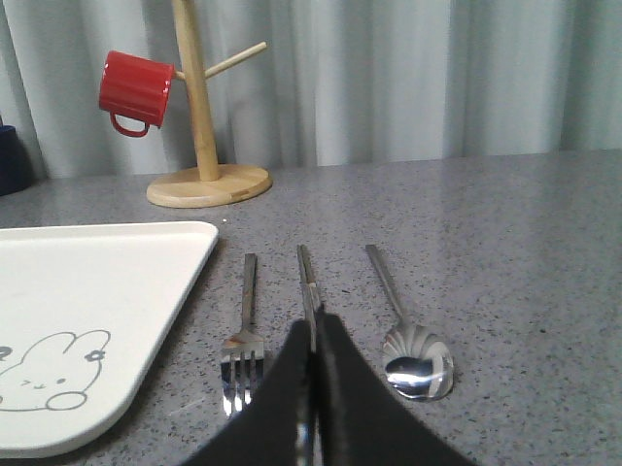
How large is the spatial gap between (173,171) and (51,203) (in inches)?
6.48

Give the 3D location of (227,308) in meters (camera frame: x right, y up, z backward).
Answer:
(-0.055, -0.059, -0.328)

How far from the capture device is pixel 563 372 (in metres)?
0.25

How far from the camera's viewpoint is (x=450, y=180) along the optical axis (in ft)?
1.86

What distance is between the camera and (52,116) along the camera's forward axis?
0.66 metres

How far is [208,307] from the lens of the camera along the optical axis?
0.33 meters

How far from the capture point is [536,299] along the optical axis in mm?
316

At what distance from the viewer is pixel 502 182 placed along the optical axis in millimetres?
549

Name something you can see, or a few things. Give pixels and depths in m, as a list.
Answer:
- chopsticks (308,277): 0.361 m
- cream tray (108,292): 0.355 m
- grey counter (505,252): 0.383 m

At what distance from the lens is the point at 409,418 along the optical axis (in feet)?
0.24

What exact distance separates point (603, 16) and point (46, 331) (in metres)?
0.68

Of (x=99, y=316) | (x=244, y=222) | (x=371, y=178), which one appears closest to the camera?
(x=99, y=316)

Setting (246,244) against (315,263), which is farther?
(246,244)

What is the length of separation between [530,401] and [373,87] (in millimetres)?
479

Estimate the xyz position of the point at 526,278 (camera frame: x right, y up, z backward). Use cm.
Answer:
(15.5, -4.0, -34.3)

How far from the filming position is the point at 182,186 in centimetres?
56.5

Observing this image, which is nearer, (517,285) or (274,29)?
(517,285)

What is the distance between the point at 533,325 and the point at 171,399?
0.695 ft
